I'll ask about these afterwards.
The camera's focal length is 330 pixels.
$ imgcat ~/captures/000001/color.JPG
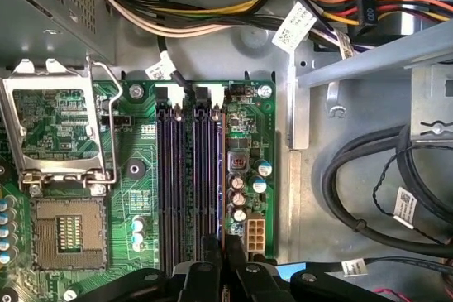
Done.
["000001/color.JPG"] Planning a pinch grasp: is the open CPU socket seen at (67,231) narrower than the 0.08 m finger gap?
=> Yes.
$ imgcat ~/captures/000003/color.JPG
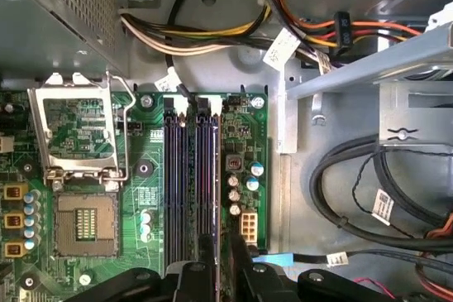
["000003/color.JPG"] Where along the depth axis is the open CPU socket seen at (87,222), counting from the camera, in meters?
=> Approx. 0.21 m.
